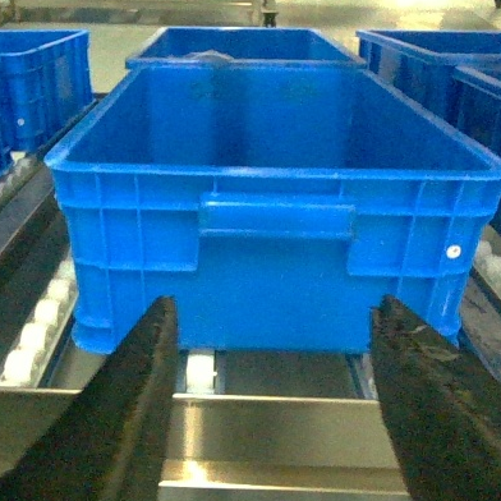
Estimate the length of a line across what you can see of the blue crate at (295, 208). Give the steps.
True span ~ 29.8 cm
Opposite edges: (61, 208), (495, 208)
Span in the image = 495 - 61 = 434 px
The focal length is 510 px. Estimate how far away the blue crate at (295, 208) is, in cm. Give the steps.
Depth = focal length * true span / span in the image = 510 * 29.8 / 434 = 35.0 cm
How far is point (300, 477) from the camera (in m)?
0.36
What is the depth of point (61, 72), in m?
0.95
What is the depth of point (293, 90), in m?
0.73
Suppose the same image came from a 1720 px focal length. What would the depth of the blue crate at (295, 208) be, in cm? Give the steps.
Depth = focal length * true span / span in the image = 1720 * 29.8 / 434 = 118.1 cm
